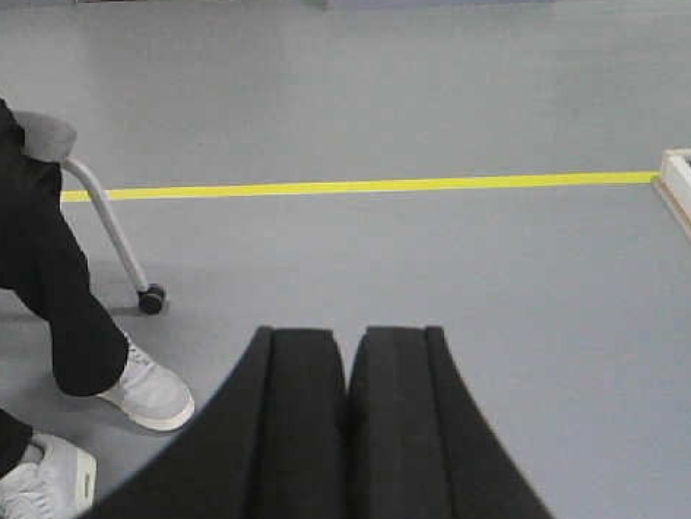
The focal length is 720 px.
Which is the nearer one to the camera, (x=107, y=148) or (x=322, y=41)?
(x=107, y=148)

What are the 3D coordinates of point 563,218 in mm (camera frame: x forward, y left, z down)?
(1689, -510, -96)

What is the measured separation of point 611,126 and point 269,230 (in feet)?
3.428

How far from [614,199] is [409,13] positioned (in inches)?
58.98

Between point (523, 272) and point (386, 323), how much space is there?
1.102 feet

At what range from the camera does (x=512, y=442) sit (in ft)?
3.938

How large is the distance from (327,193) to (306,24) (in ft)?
4.287

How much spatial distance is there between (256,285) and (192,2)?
2.078 meters

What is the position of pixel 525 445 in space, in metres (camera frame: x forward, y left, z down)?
(1.197, -0.289, 0.297)

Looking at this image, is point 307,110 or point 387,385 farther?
point 307,110

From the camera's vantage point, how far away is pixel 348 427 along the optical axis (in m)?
0.107

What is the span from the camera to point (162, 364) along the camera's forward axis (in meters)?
1.391

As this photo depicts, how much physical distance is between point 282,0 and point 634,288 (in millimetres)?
2208

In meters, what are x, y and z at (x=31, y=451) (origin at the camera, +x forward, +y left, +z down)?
(1.078, 0.450, 0.273)

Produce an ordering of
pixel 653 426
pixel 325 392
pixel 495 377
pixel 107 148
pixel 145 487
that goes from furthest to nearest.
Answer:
pixel 107 148, pixel 495 377, pixel 653 426, pixel 325 392, pixel 145 487

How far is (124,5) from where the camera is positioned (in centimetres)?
318.4

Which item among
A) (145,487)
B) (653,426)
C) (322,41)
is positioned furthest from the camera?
(322,41)

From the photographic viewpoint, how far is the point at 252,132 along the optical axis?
213.7 cm

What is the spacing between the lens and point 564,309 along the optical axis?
1446 millimetres

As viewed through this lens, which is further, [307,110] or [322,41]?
[322,41]

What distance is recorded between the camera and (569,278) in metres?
1.520

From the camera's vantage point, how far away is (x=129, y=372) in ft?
4.118

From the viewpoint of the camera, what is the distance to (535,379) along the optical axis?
130.5 cm
